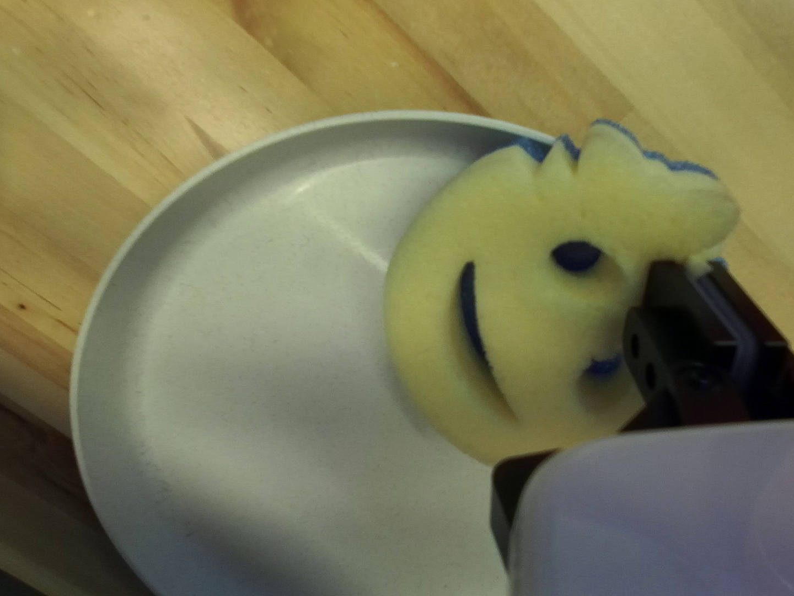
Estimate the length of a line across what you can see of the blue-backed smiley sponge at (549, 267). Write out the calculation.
Physical size ≈ 10.6 cm
Edges: (457, 446), (622, 127)
Apparent size = √((622 - 457)² + (446 - 127)²) = 359 px
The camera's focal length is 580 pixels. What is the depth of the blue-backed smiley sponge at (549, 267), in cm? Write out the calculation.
Depth = focal length × physical size / apparent size = 580 × 10.6 / 359 = 17.1 cm
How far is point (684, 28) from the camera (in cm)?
19.1
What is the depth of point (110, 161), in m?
0.21
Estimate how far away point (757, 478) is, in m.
0.07
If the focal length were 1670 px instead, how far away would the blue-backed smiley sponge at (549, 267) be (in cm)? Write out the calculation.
Depth = focal length × physical size / apparent size = 1670 × 10.6 / 359 = 49.3 cm
